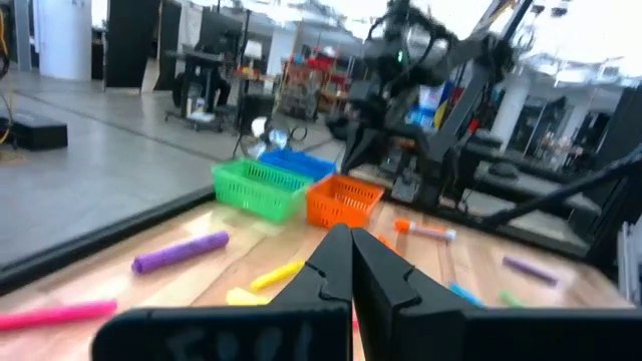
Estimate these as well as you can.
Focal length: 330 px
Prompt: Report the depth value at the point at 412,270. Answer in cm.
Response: Maybe 7.4 cm.

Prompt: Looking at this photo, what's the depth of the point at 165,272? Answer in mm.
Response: Estimated at 295 mm.

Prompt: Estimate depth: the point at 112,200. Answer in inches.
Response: 67.4 in, roughly.

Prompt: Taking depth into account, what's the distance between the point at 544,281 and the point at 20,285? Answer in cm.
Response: I get 56.1 cm.

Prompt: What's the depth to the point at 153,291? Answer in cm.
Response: 27.3 cm or so.

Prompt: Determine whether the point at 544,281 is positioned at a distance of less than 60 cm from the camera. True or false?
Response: true

